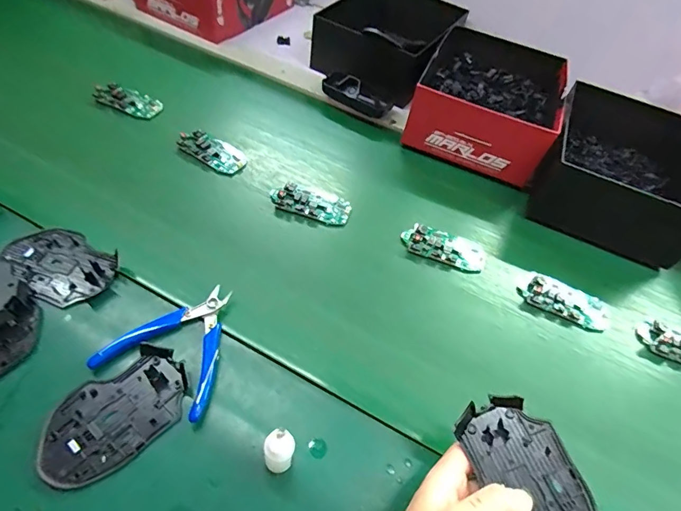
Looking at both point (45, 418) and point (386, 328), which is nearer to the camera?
point (45, 418)

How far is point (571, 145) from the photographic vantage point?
2.096 ft

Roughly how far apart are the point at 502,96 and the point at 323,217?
384 mm

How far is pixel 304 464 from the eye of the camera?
1.106ft

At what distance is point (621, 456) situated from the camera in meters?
0.383

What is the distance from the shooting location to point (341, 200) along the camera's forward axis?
52.3cm

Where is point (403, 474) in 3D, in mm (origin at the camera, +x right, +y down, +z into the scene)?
(51, 179, 339)

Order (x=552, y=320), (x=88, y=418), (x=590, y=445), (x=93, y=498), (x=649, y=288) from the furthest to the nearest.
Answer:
1. (x=649, y=288)
2. (x=552, y=320)
3. (x=590, y=445)
4. (x=88, y=418)
5. (x=93, y=498)

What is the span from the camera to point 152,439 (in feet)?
1.088

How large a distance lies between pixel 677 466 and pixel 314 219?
432 millimetres

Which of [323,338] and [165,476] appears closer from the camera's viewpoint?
[165,476]

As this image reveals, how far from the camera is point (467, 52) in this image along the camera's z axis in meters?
0.697

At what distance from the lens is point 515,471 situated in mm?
290

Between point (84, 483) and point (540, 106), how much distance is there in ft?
2.405

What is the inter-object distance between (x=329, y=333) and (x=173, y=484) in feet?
0.656

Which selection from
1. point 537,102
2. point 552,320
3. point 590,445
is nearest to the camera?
point 590,445

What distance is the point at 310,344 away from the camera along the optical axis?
1.448 feet

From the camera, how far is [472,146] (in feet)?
1.851

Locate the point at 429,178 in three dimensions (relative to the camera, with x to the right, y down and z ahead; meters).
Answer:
(0.131, -0.114, 0.614)

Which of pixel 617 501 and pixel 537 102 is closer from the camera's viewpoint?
pixel 617 501

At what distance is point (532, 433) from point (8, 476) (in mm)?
387

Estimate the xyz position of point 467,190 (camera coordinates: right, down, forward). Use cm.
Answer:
(19.0, -9.7, 61.8)

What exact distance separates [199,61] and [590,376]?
28.06 inches
